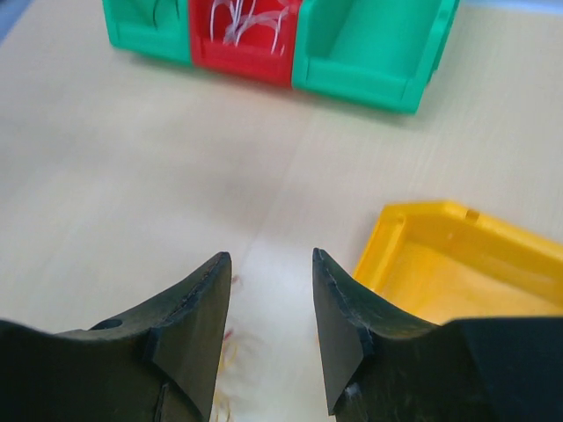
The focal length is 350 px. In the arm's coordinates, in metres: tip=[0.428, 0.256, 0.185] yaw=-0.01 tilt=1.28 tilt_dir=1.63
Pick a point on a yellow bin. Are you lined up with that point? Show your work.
Yellow bin: at (444, 261)
Where the gripper would land, going straight down: (319, 308)
Error right in the image ~ 0.103 m
Error up in the image ~ 0.031 m
Image right, in the arm's axes = (cos(yaw), sin(yaw)) = (cos(-0.01), sin(-0.01)) = (1.000, -0.010)
Image up, in the arm's axes = (-sin(yaw), cos(yaw)) = (0.010, 1.000)
Move = error right * image right + error up * image up = 0.103 * (1.000, -0.010) + 0.031 * (0.010, 1.000) = (0.103, 0.030) m
Goal = tip + move = (0.428, 0.256) + (0.103, 0.030) = (0.531, 0.286) m
Length of the move = sqrt(0.103**2 + 0.030**2) = 0.107 m
Lined up (within 0.02 m)? 0.107 >= 0.02, so no
